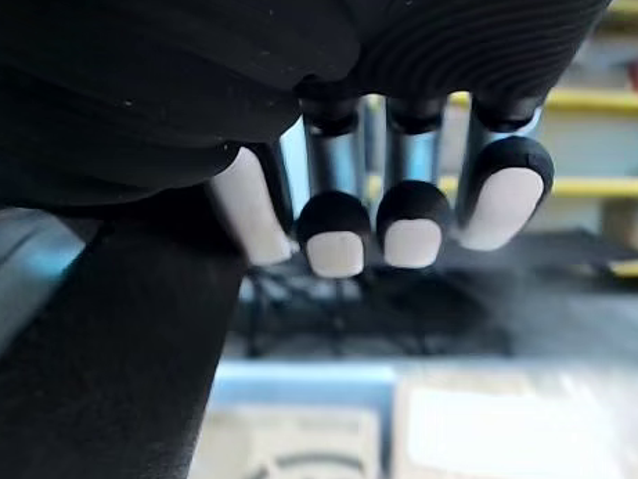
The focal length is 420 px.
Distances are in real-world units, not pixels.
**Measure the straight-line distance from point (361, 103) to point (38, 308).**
Close to 9 cm.

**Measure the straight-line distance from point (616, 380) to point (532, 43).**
Close to 34 cm.

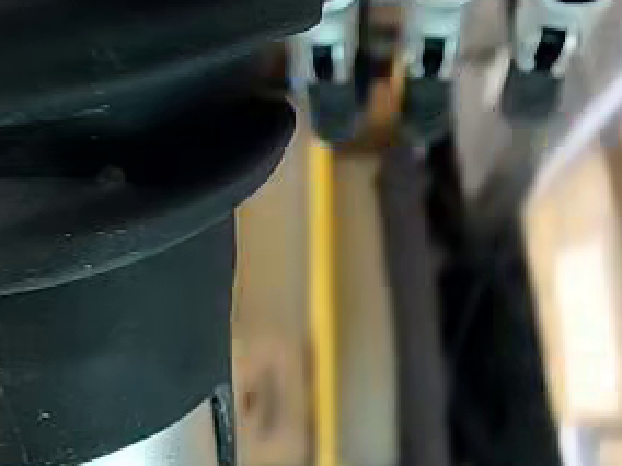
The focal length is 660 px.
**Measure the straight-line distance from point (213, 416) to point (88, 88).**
Close to 5 cm.

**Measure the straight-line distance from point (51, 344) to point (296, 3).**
Close to 4 cm.

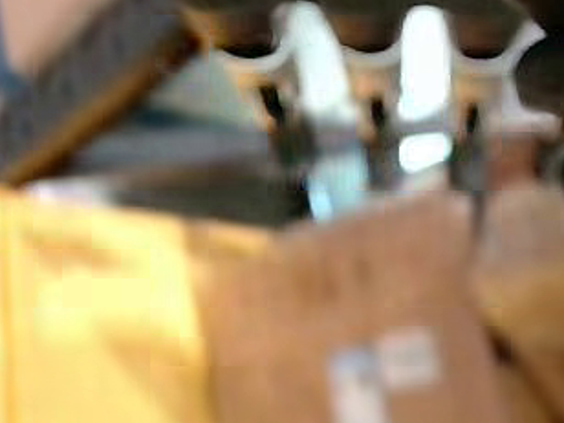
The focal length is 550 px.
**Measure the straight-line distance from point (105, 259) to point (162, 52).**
Close to 20 cm.

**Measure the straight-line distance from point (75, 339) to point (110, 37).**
Close to 21 cm.

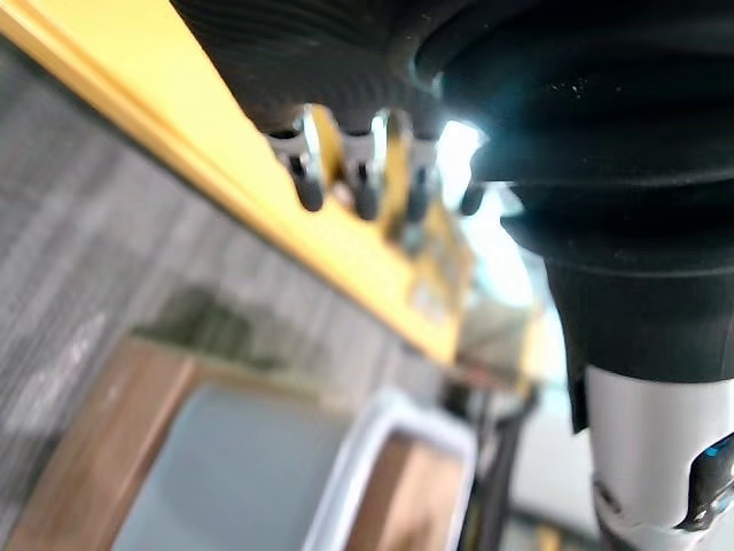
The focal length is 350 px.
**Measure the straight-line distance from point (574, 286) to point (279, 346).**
Close to 72 cm.

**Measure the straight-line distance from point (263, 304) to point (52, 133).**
Close to 40 cm.

